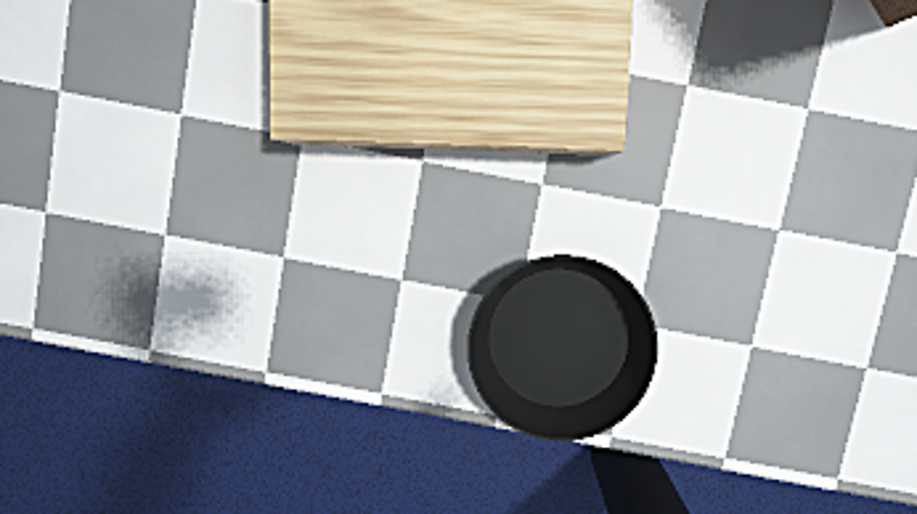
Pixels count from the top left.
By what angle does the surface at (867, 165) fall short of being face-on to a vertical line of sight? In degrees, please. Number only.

0

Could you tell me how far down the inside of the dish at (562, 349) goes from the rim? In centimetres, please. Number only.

2.4

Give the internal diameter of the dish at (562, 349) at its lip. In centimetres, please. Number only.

8.6

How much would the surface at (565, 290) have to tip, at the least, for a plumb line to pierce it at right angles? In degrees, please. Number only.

0

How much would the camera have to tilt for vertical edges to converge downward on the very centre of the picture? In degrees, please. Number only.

7

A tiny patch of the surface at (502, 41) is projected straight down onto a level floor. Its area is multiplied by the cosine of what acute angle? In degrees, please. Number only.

0

